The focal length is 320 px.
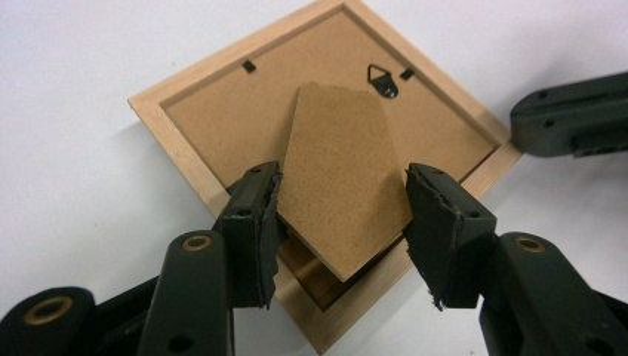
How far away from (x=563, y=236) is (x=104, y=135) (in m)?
0.229

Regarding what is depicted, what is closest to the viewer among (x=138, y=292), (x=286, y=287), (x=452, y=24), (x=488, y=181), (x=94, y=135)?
(x=138, y=292)

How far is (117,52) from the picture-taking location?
0.176 m

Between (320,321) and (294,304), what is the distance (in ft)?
0.033

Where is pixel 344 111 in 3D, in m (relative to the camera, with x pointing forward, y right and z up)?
(0.118, 0.011, 0.024)

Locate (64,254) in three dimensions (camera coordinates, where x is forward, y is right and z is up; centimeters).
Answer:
(13.4, -10.5, -3.2)

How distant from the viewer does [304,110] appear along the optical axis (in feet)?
0.385

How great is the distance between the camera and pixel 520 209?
159 millimetres

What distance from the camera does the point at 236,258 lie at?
7.1cm

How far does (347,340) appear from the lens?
13.0 cm

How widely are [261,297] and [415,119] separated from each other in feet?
0.341

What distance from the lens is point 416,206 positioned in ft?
0.285

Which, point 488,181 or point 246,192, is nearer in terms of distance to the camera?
point 246,192

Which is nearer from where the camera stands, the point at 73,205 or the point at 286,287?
the point at 286,287

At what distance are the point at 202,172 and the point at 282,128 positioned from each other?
37 mm

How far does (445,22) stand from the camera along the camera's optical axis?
205 millimetres

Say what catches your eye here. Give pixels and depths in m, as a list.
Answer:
- backing board (222, 111): 0.135 m
- stand (336, 178): 0.095 m

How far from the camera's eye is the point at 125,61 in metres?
0.174
